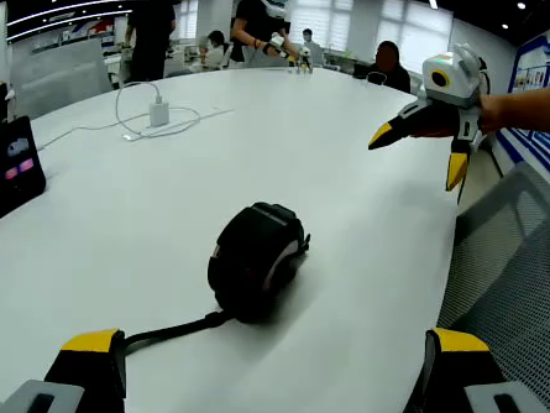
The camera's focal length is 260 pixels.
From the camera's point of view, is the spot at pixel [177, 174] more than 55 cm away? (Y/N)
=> N
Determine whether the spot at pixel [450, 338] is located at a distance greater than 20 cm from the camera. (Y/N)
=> N
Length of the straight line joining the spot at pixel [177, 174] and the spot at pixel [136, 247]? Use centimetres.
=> 15.3
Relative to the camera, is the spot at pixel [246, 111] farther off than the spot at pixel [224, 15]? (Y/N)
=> N
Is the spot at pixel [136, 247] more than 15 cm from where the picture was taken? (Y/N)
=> Y
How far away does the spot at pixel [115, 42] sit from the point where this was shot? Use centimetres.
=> 440.0
